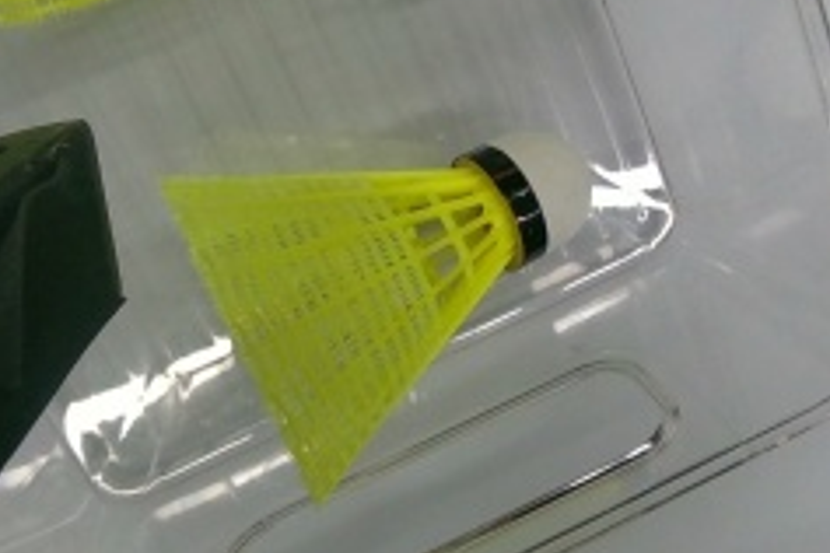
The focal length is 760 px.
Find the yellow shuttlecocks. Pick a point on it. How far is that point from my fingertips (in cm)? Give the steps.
Where the fingertips would meet: pixel (489, 163), depth ~ 10.8 cm
Yellow shuttlecocks: pixel (365, 271), depth ~ 13.6 cm
Forward = object depth - fingertip depth = 13.6 - 10.8 = 2.8 cm
Right of the fingertips ~ -2.1 cm
Down from the fingertips ~ 1.8 cm
Total distance = sqrt(forward**2 + right**2 + down**2) = sqrt(2.8**2 + (-2.1)**2 + 1.8**2) = 3.9 cm
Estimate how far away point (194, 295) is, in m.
0.171
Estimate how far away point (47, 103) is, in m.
0.156
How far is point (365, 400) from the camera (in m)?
0.137
